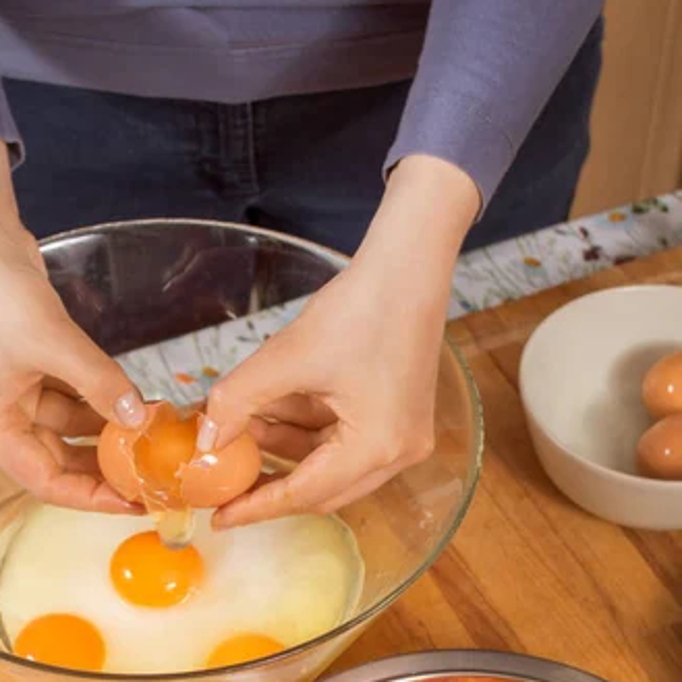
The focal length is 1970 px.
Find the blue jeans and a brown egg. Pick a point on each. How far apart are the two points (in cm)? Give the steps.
Blue jeans: at (268, 158), depth ≈ 99.2 cm
Brown egg: at (175, 463), depth ≈ 81.5 cm
Difference across the image ≈ 17.0 cm
Depth difference = 99.2 - 81.5 = 17.7 cm
Straight-line distance = sqrt(difference across the image^2 + depth difference^2) = sqrt(17.0^2 + 17.7^2) = 24.5 cm
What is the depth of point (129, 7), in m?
0.907
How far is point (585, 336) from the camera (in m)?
0.963
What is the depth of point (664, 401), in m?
0.902
